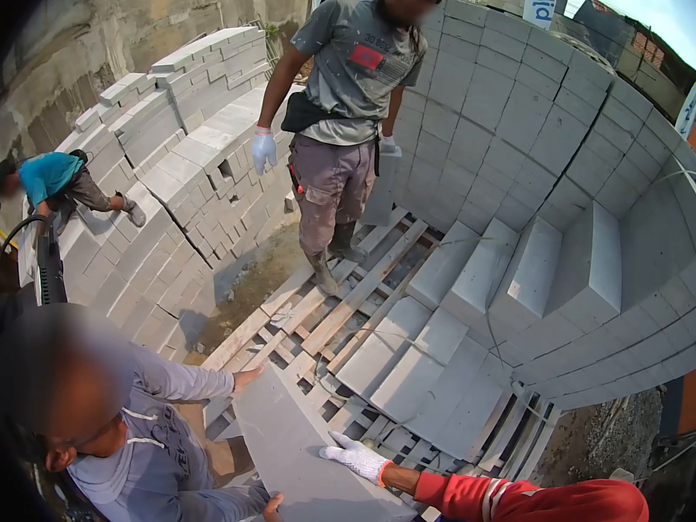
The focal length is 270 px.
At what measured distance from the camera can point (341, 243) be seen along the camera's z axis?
164.4cm

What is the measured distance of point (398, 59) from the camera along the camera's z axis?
70.0cm

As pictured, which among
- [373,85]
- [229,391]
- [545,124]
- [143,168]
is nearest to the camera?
[229,391]

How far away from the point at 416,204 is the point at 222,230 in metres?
1.84

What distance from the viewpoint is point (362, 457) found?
1.273 feet

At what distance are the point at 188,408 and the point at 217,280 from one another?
213.8 centimetres

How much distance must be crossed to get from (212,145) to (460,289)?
7.021ft

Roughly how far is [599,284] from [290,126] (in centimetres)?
120.0

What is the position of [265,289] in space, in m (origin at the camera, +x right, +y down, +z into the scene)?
(-0.898, 0.310, 2.805)

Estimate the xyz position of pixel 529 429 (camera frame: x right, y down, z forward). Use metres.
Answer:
(1.072, 1.053, 1.103)

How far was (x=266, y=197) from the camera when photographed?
284.8 cm

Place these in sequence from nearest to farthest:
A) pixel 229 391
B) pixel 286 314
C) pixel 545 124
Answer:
pixel 229 391 → pixel 545 124 → pixel 286 314

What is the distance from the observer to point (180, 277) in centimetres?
211.6

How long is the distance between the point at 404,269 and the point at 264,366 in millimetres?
1247

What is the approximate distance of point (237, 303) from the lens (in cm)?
278.7

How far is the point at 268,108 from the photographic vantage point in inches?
31.69

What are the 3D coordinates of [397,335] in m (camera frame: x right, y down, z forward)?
(0.254, 0.390, 1.341)

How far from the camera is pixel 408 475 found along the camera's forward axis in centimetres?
34.1

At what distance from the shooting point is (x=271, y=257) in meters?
3.10

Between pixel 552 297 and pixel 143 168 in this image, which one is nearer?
pixel 552 297

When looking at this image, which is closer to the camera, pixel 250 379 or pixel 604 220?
pixel 250 379

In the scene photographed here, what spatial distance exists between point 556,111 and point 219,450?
1.87 m
